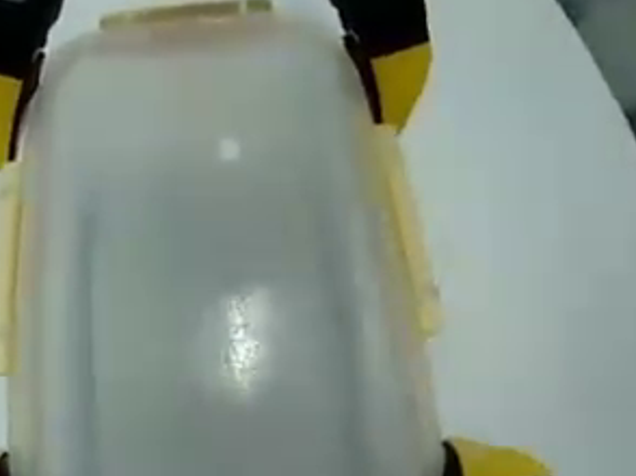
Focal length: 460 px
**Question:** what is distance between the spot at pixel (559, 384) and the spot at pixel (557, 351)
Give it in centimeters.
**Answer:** 1.5

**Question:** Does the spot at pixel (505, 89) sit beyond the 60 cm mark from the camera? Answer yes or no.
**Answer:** no

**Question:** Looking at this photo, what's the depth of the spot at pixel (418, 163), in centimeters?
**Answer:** 21.9

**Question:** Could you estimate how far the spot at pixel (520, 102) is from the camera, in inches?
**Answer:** 9.9

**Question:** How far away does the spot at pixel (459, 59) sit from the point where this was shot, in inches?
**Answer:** 10.0

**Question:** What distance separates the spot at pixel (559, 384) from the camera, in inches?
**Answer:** 7.5

